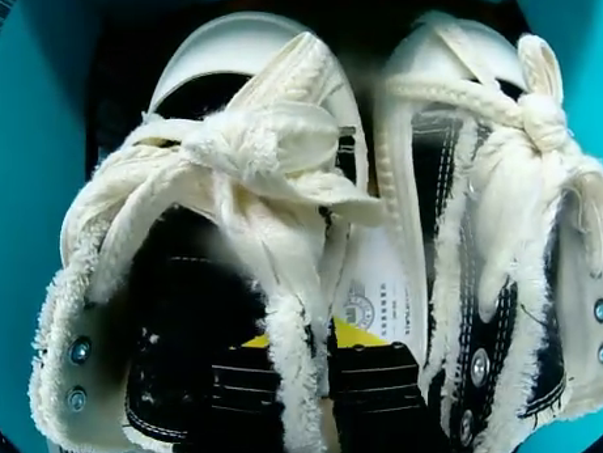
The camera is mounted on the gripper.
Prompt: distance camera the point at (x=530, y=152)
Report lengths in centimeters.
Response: Around 5.7cm

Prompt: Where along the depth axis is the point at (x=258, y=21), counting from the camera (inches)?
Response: Around 3.2in

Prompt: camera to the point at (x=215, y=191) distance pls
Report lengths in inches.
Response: Around 2.4in

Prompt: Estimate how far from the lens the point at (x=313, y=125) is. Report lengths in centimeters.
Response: Around 6.7cm

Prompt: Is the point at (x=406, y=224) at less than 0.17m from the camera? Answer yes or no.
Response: Yes

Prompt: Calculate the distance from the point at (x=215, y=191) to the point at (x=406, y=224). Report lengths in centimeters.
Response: Around 7.2cm

